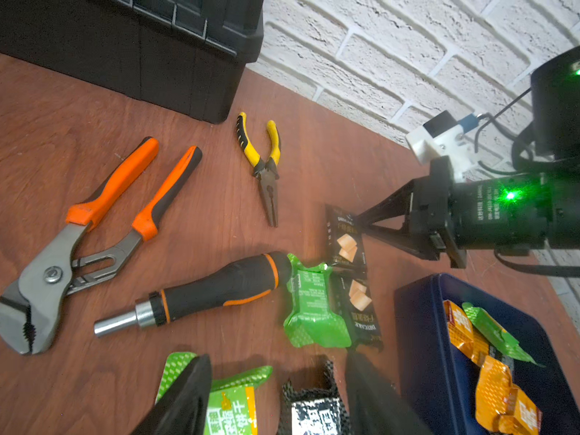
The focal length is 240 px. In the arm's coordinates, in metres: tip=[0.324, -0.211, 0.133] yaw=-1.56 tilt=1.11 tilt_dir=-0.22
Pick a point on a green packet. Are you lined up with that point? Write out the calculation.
Green packet: pixel (232, 406)
Where the gripper would land if lowered straight down: (214, 380)
Error right in the picture ≈ 0.010 m
Error up in the picture ≈ -0.016 m
Picture right, in the arm's axes = (cos(yaw), sin(yaw)) = (cos(-1.56), sin(-1.56)) = (0.011, -1.000)
Picture up, in the arm's axes = (-sin(yaw), cos(yaw)) = (1.000, 0.011)
Move = error right × picture right + error up × picture up = 0.010 × (0.011, -1.000) + (-0.016) × (1.000, 0.011) = (-0.016, -0.010) m
Target = tip + move = (0.324, -0.211) + (-0.016, -0.010) = (0.308, -0.221) m
Length of the move = √((-0.016)² + (-0.010)²) = 0.019 m
Lined up (within 0.02 m)? 0.019 < 0.02, so yes
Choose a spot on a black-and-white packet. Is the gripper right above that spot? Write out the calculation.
Black-and-white packet: pixel (315, 410)
Where the gripper would land if lowered straight down: (214, 380)
Error right in the picture ≈ 0.074 m
Error up in the picture ≈ -0.019 m
Picture right, in the arm's axes = (cos(yaw), sin(yaw)) = (cos(-1.56), sin(-1.56)) = (0.011, -1.000)
Picture up, in the arm's axes = (-sin(yaw), cos(yaw)) = (1.000, 0.011)
Move = error right × picture right + error up × picture up = 0.074 × (0.011, -1.000) + (-0.019) × (1.000, 0.011) = (-0.018, -0.074) m
Target = tip + move = (0.324, -0.211) + (-0.018, -0.074) = (0.306, -0.285) m
Length of the move = √((-0.018)² + (-0.074)²) = 0.076 m
Lined up (within 0.02 m)? 0.076 ≥ 0.02, so no
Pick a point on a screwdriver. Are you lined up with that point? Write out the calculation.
Screwdriver: pixel (215, 290)
Where the gripper would land if lowered straight down: (214, 380)
Error right in the picture ≈ -0.013 m
Error up in the picture ≈ 0.054 m
Picture right, in the arm's axes = (cos(yaw), sin(yaw)) = (cos(-1.56), sin(-1.56)) = (0.011, -1.000)
Picture up, in the arm's axes = (-sin(yaw), cos(yaw)) = (1.000, 0.011)
Move = error right × picture right + error up × picture up = -0.013 × (0.011, -1.000) + 0.054 × (1.000, 0.011) = (0.054, 0.014) m
Target = tip + move = (0.324, -0.211) + (0.054, 0.014) = (0.378, -0.197) m
Length of the move = √(0.054² + 0.014²) = 0.056 m
Lined up (within 0.02 m)? 0.056 ≥ 0.02, so no
